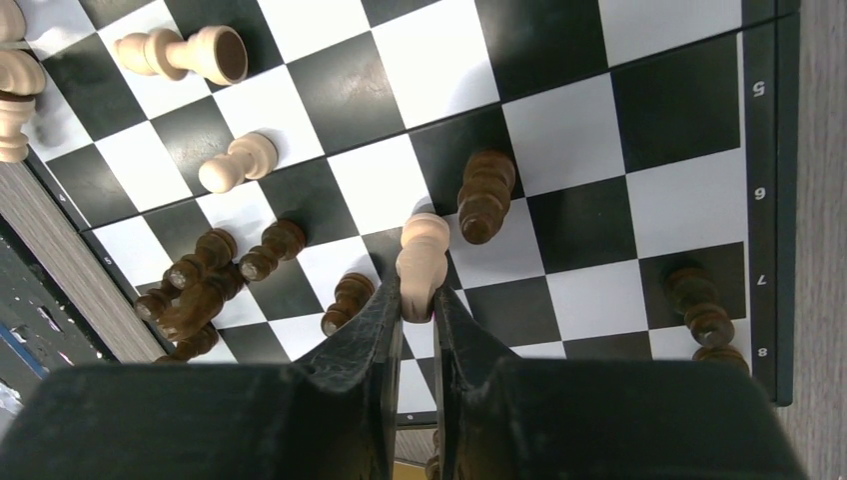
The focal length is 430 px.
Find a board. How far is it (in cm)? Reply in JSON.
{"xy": [630, 94], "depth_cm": 12.4}
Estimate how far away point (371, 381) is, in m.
0.066
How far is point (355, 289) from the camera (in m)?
0.170
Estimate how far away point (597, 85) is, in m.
0.125
